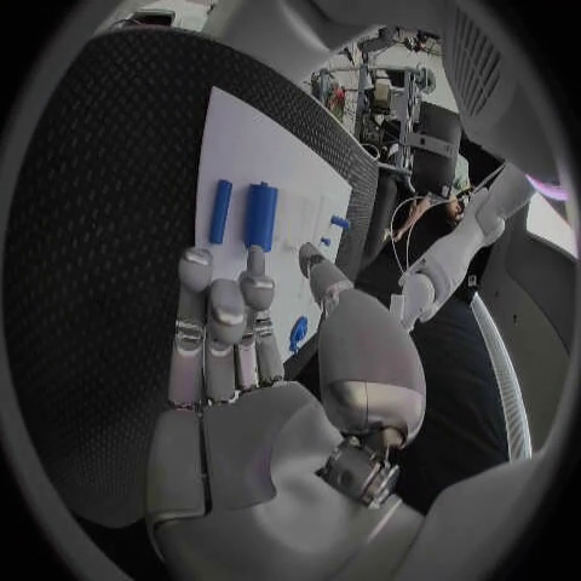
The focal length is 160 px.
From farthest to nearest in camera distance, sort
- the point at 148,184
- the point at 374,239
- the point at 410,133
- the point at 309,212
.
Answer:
the point at 374,239, the point at 410,133, the point at 309,212, the point at 148,184

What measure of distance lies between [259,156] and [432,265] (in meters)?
0.41

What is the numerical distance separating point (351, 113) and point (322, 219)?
46.95 inches

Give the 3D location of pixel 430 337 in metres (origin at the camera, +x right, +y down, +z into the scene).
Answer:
(1.485, 0.391, 1.268)

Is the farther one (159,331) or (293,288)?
(293,288)

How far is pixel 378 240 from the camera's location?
1321 mm

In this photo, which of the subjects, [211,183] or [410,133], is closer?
[211,183]

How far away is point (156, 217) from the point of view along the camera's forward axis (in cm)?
11.1

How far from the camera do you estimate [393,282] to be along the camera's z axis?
2013mm

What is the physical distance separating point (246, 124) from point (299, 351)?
1.585 feet

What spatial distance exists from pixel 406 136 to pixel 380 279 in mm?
1605

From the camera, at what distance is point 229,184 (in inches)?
5.31

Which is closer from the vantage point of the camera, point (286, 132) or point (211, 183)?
point (211, 183)

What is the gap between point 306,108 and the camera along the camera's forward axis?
7.29 inches

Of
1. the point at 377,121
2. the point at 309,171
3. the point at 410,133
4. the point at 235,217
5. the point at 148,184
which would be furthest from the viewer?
the point at 377,121

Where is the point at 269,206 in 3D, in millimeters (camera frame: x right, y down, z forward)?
(-18, -73, 170)

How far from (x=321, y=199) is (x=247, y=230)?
0.17 m

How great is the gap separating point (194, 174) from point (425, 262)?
0.47 m

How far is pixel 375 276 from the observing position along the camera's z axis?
210.3 cm

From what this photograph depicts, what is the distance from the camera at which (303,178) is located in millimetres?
232

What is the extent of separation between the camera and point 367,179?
1.568 ft

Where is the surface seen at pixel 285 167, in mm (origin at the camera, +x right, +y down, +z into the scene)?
(-1, -132, 198)

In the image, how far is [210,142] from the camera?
0.12m
